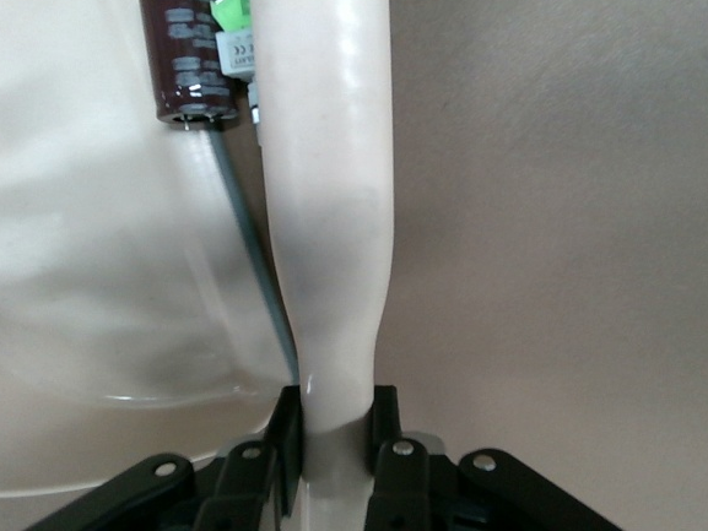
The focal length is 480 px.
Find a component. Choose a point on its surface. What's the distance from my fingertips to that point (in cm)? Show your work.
Where the fingertips would meet: pixel (338, 411), depth ≈ 16.4 cm
Component: pixel (193, 92), depth ≈ 16.8 cm
Forward = object depth - fingertip depth = 16.8 - 16.4 = 0.4 cm
Right of the fingertips ≈ -5.2 cm
Down from the fingertips ≈ -11.2 cm
Total distance = √(forward² + right² + down²) = √(0.4² + (-5.2)² + (-11.2)²) = 12.4 cm
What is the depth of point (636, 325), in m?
0.198
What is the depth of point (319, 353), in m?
0.144
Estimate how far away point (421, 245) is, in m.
0.198
